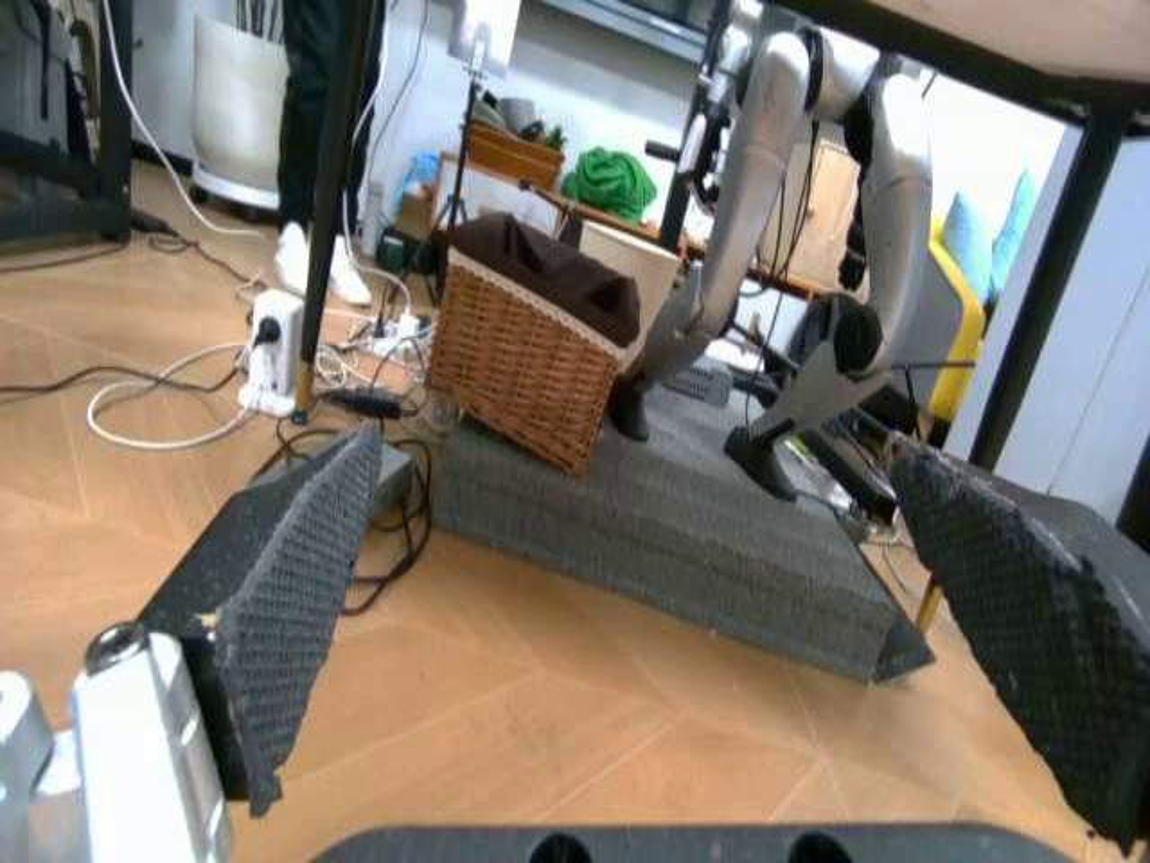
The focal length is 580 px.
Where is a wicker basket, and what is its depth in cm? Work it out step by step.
Position in the image: (521, 364)
Edge pixels: (439, 319), (603, 413)
Size in pixels = √((603 - 439)² + (413 - 319)²) = 189 px
Physical size ≈ 28.5 cm
Depth = focal length · physical size / size in pixels = 580 · 28.5 / 189 = 87.5 cm
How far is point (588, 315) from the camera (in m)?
0.905
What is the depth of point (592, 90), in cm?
239.7
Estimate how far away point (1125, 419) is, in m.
1.318
